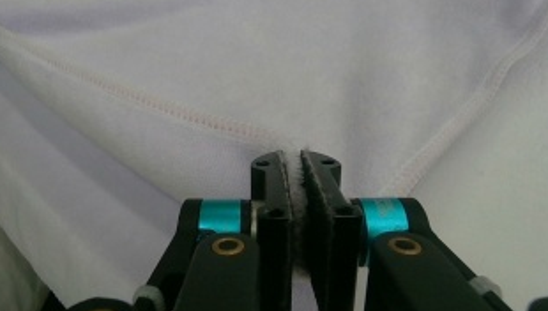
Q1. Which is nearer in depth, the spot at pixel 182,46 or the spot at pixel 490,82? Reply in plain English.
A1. the spot at pixel 490,82

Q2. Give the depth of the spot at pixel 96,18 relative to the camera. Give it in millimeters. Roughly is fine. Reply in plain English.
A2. Depth: 243 millimeters.

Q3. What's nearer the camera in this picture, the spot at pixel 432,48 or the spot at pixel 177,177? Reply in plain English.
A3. That's the spot at pixel 177,177.

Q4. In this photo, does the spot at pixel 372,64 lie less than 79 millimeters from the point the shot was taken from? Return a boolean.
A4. False

